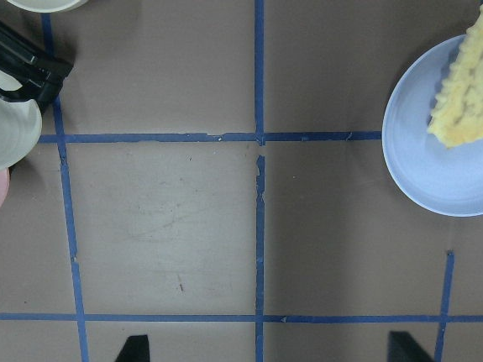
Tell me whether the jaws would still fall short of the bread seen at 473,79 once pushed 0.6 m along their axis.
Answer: no
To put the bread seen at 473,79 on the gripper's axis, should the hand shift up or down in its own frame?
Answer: up
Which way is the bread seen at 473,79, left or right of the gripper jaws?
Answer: right
